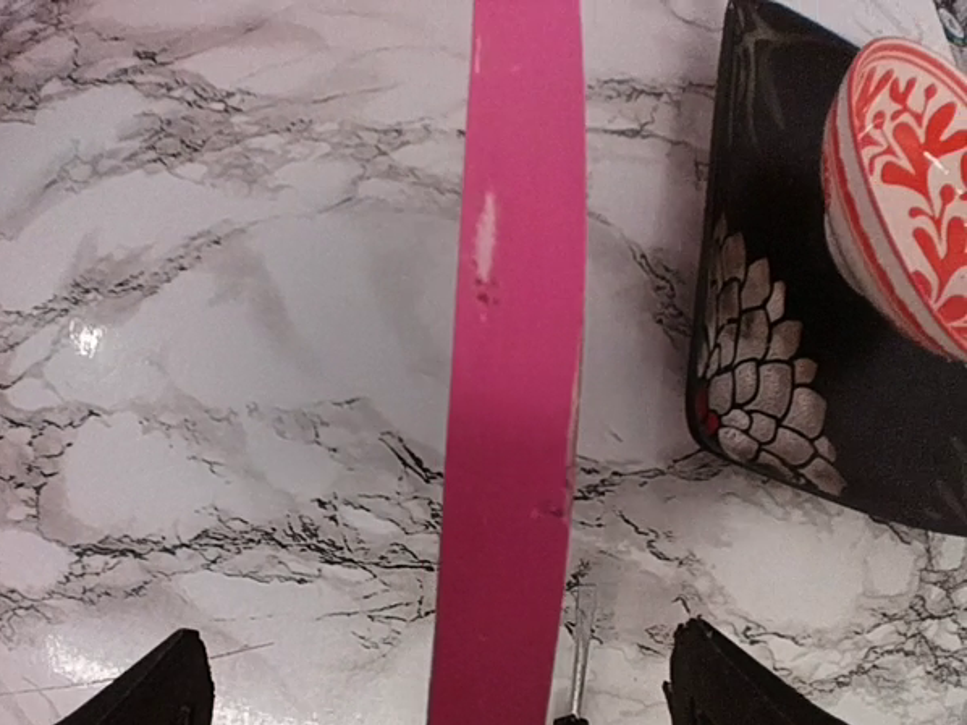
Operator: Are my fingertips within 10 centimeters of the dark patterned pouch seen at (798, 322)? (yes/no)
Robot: No.
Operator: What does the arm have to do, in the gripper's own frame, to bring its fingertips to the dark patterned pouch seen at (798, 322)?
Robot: Right: 12.6 centimeters, up: 3.4 centimeters and forward: 9.6 centimeters.
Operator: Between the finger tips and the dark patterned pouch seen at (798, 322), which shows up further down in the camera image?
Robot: The finger tips.
